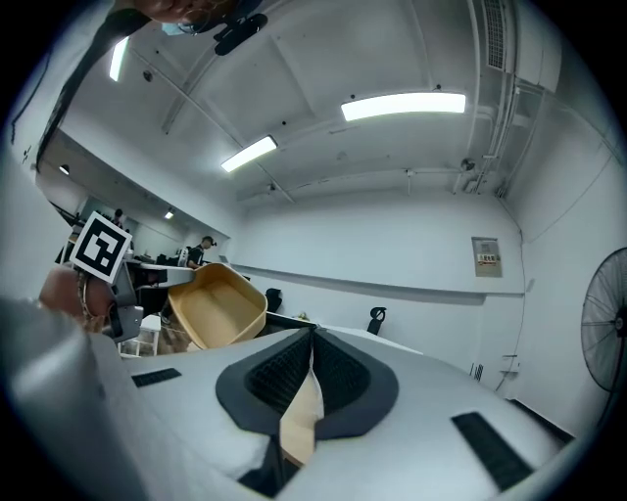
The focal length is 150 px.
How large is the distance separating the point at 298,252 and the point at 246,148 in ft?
6.284

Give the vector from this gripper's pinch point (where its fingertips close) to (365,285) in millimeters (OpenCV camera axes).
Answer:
(774, 429, 1977)

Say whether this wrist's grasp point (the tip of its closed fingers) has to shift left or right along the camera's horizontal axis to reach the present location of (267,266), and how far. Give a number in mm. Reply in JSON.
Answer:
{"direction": "left", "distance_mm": 933}

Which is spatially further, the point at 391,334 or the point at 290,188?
the point at 290,188

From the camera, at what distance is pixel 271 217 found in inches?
135.56

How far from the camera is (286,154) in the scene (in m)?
2.357

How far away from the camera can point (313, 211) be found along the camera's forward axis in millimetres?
2895

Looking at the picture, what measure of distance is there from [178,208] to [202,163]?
1.185 m

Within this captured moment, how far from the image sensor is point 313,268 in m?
2.449

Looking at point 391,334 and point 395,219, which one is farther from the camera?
point 395,219

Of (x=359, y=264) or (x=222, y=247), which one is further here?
(x=222, y=247)

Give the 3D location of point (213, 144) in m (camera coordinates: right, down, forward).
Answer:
(-2.002, -2.159, 2.207)

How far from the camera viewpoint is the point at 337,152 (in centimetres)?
213.7

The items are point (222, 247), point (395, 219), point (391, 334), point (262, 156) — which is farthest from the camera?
point (222, 247)

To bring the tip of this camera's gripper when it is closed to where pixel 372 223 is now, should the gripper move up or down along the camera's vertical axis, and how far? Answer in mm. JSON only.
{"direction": "up", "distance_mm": 517}

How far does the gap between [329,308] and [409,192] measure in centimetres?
226.1

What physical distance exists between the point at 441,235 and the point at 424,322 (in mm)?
1220

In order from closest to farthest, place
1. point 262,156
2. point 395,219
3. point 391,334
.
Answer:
point 391,334
point 395,219
point 262,156

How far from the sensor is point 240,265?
344.3 centimetres

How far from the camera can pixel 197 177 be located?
2.739m

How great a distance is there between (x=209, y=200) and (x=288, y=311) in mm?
3225

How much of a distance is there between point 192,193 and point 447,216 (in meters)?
4.979

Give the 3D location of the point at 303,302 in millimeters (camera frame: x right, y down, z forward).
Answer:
(-180, 855, 2432)

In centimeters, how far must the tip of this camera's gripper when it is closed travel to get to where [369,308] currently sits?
213.7

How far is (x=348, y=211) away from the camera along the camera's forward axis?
99.42 inches

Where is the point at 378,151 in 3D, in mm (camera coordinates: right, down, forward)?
(1007, -1580, 1925)

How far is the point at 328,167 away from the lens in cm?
247.4
